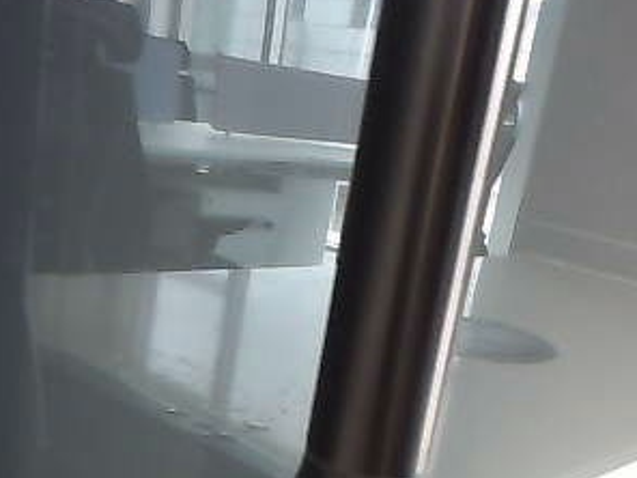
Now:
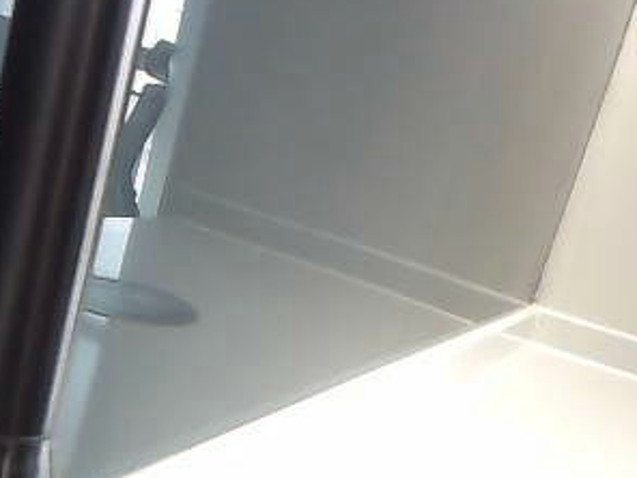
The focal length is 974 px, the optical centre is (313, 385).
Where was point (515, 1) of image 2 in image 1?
out of view
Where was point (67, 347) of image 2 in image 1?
[440, 381]
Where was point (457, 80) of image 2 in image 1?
out of view
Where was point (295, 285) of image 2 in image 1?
out of view
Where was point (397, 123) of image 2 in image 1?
out of view
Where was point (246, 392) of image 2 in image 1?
[615, 436]
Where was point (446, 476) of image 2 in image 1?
out of view
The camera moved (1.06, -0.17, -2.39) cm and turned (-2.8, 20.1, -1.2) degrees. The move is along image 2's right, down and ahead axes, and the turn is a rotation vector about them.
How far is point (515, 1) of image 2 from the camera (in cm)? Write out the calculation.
In image 1: out of view, so can't triangulate
Depth by eye ~ 80.2 cm
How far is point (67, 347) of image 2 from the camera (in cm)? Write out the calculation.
In image 1: (440, 381)
Lens distortion: small
Without the rotation = (440, 381) rotated by (2.8, -20.1, 1.2) degrees = (94, 331)
Parallax in x = 94 - 67 = 27 px
Pixels from centre = 94 - 313 = -219 px
Depth = (focal length * move right - pixels from centre * move ahead) / parallax = (974 * 1.06 - (-219) * (-2.39)) / 27 = (1032.44 - 523.41) / 27 = 509.03 / 27 = 18.9 cm
